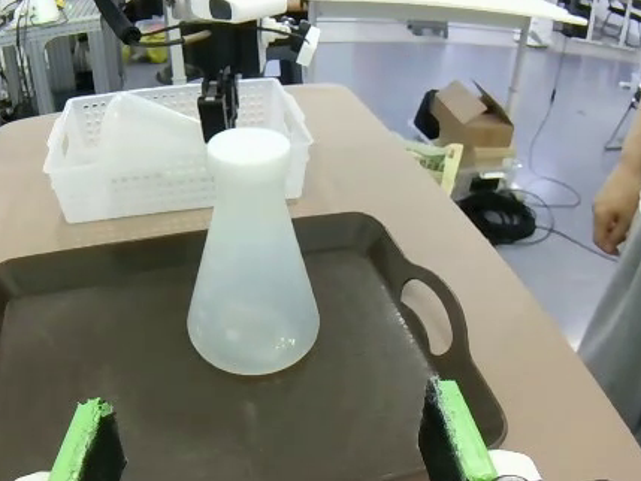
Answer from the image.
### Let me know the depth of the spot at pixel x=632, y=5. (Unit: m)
about 4.518 metres

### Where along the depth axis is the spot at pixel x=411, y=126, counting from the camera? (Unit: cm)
about 293.7 centimetres

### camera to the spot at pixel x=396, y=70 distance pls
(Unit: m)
about 3.709 metres

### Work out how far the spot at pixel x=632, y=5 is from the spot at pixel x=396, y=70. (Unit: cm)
about 304.5 centimetres

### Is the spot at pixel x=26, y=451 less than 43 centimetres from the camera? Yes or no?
yes

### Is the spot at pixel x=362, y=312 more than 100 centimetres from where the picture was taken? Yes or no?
no

